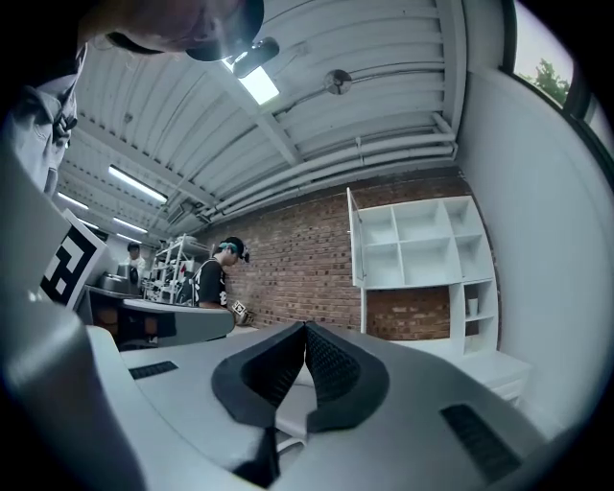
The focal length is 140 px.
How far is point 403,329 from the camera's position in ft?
3.315

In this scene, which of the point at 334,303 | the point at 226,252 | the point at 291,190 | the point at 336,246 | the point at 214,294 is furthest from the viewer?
the point at 291,190

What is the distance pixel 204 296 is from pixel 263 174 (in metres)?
1.934

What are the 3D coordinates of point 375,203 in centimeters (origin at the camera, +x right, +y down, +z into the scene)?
(74.3, -49.6, 146.8)

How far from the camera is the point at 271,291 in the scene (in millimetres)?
1698

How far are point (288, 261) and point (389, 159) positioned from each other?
1604mm

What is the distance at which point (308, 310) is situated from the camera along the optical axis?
143.1 centimetres

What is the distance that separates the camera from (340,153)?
130.4 cm

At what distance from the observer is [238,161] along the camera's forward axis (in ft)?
5.917

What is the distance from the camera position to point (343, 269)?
140.5 cm

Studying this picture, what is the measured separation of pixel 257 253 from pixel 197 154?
5.673 feet

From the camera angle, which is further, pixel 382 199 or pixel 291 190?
pixel 291 190

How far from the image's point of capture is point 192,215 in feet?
8.335

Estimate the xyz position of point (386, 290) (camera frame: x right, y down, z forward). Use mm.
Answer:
(696, 365, 1174)

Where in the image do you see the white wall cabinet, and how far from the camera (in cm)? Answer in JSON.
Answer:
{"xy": [423, 239], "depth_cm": 89.5}

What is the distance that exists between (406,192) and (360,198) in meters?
0.520

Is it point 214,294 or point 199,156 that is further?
point 199,156

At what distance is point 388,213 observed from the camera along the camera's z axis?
115.6 centimetres
